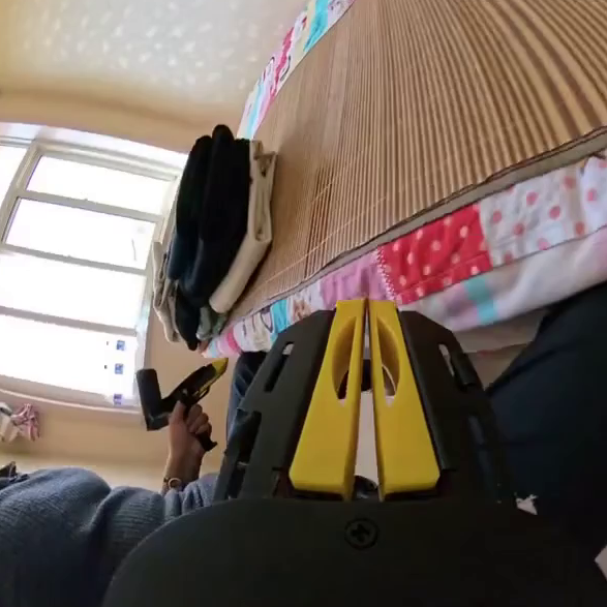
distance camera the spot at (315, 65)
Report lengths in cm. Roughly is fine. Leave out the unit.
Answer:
60
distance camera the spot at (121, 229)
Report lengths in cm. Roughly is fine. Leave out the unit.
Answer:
187
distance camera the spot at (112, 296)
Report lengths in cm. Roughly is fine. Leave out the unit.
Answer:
177
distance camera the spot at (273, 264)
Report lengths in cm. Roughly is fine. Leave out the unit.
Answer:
54
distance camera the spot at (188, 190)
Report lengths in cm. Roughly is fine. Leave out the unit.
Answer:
59
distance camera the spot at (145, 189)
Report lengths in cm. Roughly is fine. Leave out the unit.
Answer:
199
